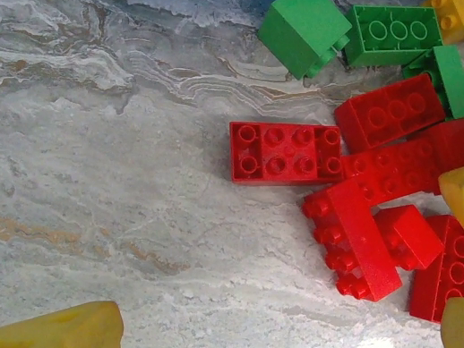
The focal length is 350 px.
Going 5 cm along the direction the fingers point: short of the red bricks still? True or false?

true

